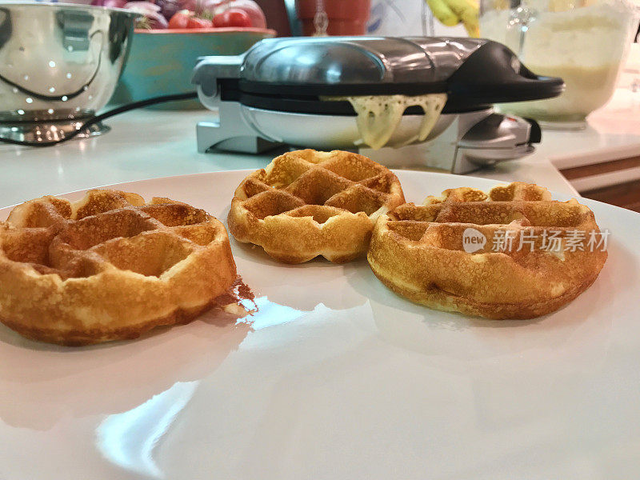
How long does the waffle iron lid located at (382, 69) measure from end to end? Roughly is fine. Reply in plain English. My estimate is 302 millimeters.
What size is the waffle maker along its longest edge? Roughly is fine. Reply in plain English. 306 millimeters or so.
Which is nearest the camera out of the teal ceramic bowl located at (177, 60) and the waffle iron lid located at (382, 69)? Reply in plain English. the waffle iron lid
